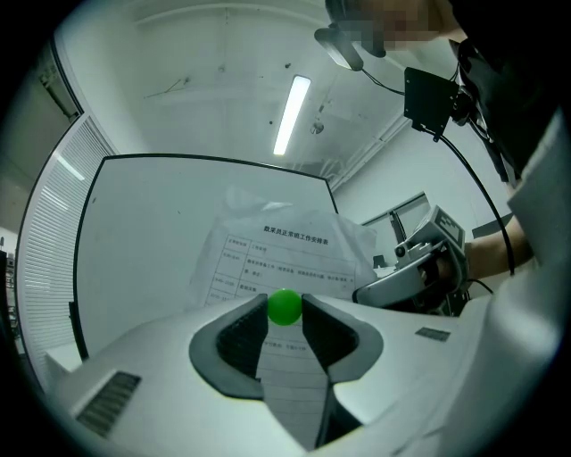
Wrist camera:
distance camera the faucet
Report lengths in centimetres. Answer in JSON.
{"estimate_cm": null}

What's the z-distance of the small green ball from the camera? Report lengths in centimetres. Answer in JSON.
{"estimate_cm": 9.5}

